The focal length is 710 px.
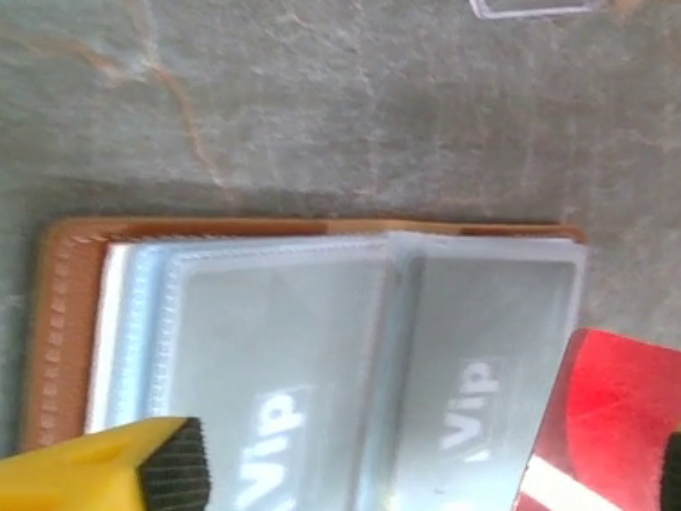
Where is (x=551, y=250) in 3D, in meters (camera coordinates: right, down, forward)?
(0.059, -0.001, 0.194)

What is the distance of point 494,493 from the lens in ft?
0.675

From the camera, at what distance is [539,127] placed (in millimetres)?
201

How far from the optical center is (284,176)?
0.508ft

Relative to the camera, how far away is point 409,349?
17.7 centimetres

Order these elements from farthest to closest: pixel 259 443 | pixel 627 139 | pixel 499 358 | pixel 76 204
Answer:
pixel 627 139 > pixel 499 358 > pixel 259 443 > pixel 76 204

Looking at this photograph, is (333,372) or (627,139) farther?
(627,139)

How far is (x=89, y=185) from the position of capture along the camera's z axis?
0.132 meters

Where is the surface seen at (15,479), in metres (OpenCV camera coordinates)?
(-0.033, 0.023, 0.079)

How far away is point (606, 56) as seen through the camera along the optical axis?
0.211 m

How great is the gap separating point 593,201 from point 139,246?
0.154m

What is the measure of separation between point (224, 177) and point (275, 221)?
0.015 meters

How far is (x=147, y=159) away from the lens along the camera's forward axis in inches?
5.38

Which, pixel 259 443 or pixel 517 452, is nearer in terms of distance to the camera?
pixel 259 443

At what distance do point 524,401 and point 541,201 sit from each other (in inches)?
2.32

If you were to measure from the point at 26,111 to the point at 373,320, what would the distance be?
0.084 metres

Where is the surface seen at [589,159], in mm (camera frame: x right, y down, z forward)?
(80, -31, 220)

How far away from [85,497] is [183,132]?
0.080m

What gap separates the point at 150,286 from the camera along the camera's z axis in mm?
133

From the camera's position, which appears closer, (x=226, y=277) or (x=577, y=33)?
(x=226, y=277)

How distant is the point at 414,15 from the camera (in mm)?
163

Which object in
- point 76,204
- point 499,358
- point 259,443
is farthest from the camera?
point 499,358

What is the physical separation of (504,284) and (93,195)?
105 millimetres
